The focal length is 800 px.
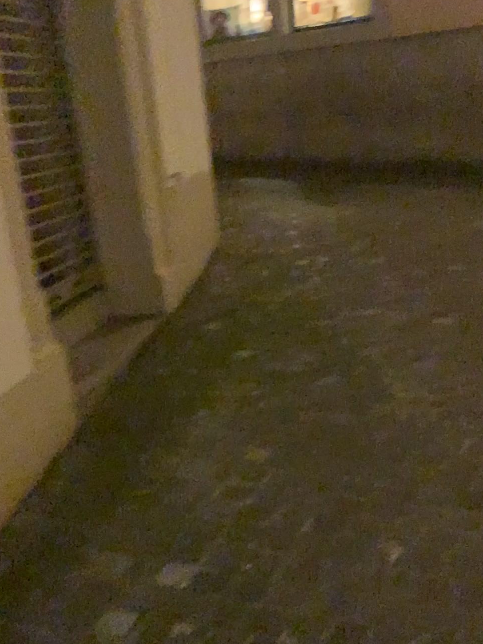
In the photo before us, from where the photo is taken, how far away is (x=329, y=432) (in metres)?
2.69

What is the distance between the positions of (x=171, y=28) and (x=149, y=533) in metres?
3.01

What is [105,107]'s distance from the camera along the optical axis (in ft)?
12.4

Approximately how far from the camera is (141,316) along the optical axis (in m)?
3.96

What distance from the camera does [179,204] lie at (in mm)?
4447

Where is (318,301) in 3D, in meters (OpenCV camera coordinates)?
(0.38, -0.10, 3.99)

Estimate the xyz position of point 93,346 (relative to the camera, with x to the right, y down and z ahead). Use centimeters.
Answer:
(-65, 11, 354)

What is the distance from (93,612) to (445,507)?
1.00 meters

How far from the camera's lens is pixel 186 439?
8.91 ft

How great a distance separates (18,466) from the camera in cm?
249

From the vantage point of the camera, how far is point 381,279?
168 inches

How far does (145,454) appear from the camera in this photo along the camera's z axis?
104 inches

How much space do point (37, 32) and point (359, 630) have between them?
116 inches

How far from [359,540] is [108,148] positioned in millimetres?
2406

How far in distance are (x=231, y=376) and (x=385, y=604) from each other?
146 centimetres

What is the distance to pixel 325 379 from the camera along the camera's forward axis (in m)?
3.09

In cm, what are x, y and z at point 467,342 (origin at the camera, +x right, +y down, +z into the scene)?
(95, 9, 333)
